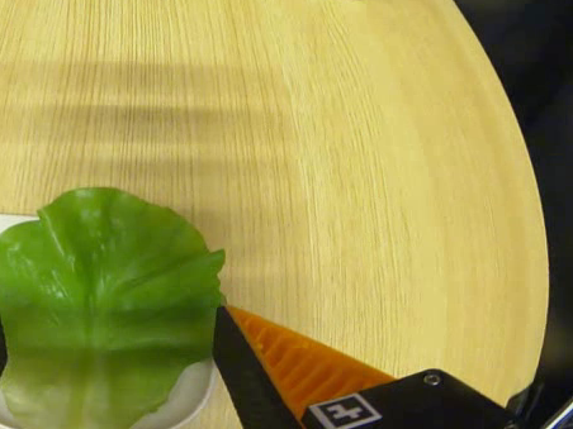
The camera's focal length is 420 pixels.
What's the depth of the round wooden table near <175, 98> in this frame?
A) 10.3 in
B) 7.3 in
A)
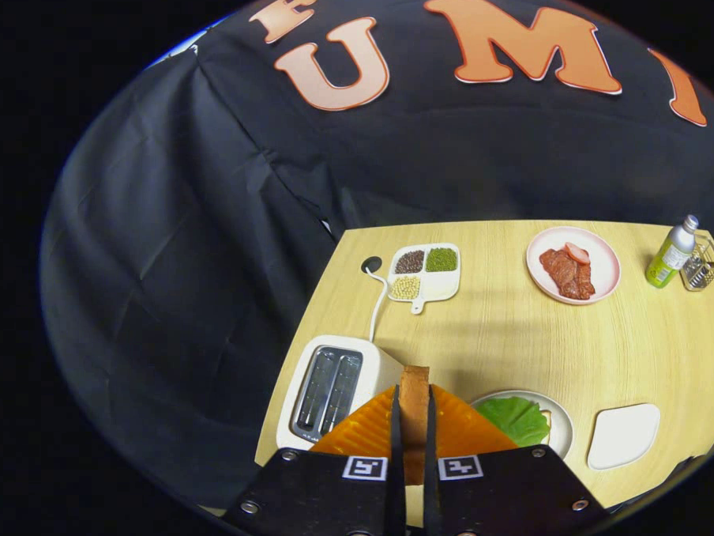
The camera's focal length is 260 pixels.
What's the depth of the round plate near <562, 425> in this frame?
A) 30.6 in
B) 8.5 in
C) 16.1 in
B)
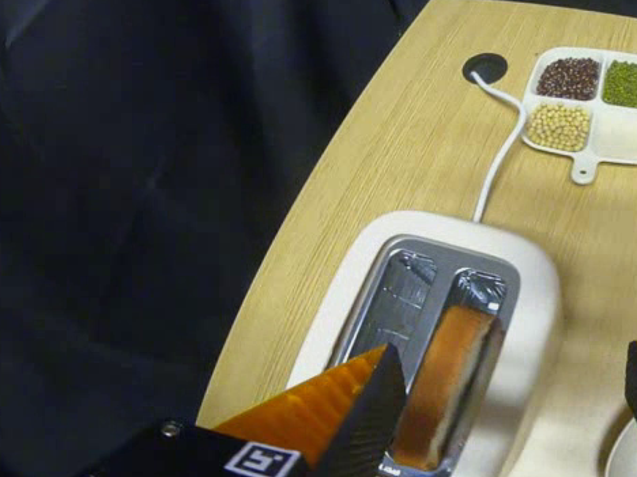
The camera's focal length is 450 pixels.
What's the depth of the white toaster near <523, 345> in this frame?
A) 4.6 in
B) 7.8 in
B)
